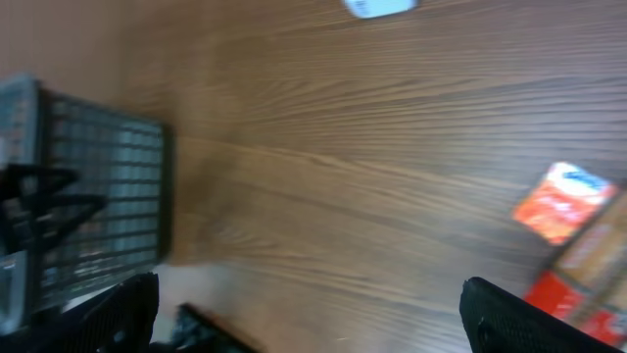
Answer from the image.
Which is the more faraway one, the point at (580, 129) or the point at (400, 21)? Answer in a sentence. Seen from the camera, of the point at (580, 129) and the point at (400, 21) the further one is the point at (400, 21).
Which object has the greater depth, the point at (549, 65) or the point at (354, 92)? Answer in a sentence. In terms of distance to the camera, between the point at (549, 65) and the point at (354, 92) the larger belongs to the point at (354, 92).
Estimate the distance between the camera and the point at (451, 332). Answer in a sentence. The point at (451, 332) lies at roughly 39 cm from the camera.
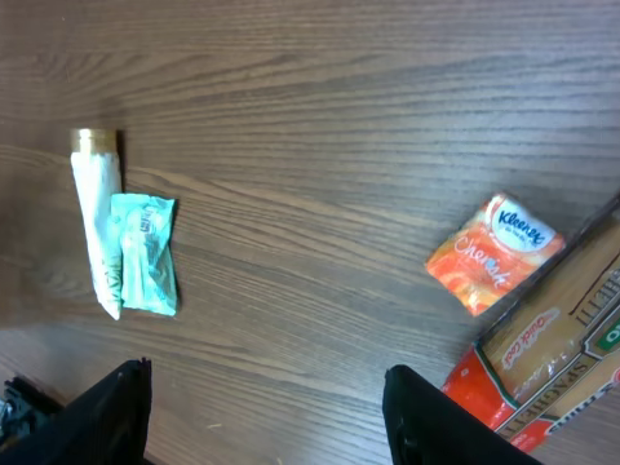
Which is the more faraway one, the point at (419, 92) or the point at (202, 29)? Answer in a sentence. Seen from the camera, of the point at (419, 92) and the point at (202, 29) the further one is the point at (202, 29).
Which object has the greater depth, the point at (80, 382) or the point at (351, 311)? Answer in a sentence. In terms of distance to the camera, between the point at (80, 382) and the point at (351, 311) the larger belongs to the point at (80, 382).
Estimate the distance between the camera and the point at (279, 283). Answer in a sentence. The point at (279, 283) lies at roughly 39 cm from the camera.
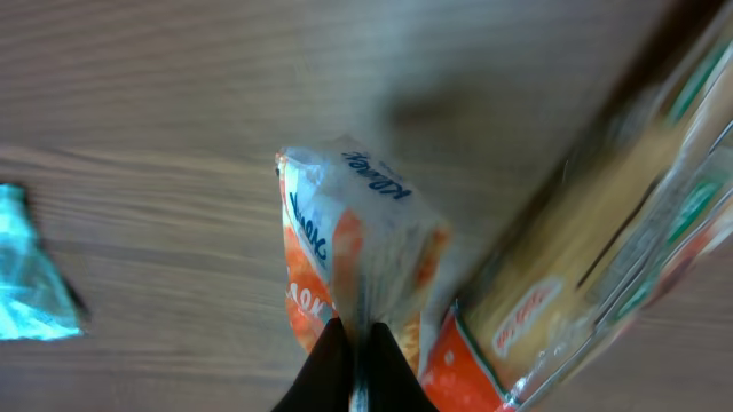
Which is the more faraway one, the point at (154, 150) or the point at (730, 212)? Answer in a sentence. Seen from the camera, of the point at (154, 150) and the point at (730, 212) the further one is the point at (154, 150).
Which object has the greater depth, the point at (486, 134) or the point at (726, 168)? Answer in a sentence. In terms of distance to the camera, between the point at (486, 134) and the point at (726, 168) the larger belongs to the point at (486, 134).
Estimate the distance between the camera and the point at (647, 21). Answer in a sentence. The point at (647, 21) lies at roughly 16 cm from the camera.
